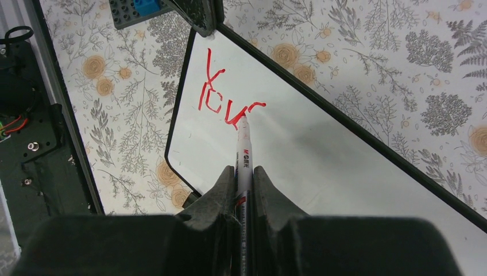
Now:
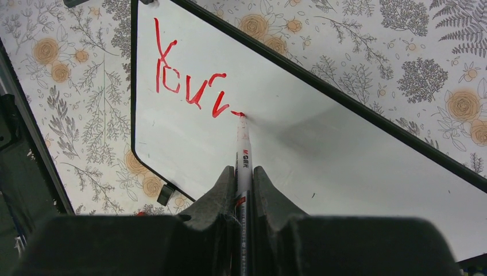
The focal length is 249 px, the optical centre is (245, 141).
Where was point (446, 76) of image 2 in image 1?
[470, 111]
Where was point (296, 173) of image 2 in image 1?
[325, 198]
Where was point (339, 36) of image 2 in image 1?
[366, 68]
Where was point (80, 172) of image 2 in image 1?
[114, 179]
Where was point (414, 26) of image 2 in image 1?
[439, 63]
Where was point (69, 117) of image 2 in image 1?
[108, 128]
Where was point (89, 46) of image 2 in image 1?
[133, 65]
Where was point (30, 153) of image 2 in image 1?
[71, 158]
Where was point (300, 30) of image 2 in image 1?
[329, 61]
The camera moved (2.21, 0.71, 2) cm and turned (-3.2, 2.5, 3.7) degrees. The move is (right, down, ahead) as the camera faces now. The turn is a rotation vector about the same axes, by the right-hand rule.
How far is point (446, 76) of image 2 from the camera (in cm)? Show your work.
Same point in image 1: (470, 111)
Lens distortion: small
With the camera's turn undone = (470, 111) rotated by (3.2, -2.5, -3.7) degrees = (450, 84)
Shift in y = 84 − 76 = 8 px, too small to triangulate
Estimated depth ≈ 31.5 cm
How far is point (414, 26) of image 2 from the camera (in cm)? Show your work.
Same point in image 1: (439, 63)
Lens distortion: small
With the camera's turn undone = (439, 63) rotated by (3.2, -2.5, -3.7) degrees = (420, 38)
Shift in y = 38 − 26 = 12 px
Pixels from centre = 38 − 141 = -103 px
Depth = (focal length × move down − pixels from centre × move ahead) / shift = (249 × 0.71 − (-103) × 2) / 12 = (176.79 − (-206)) / 12 = 382.79 / 12 = 31.9 cm
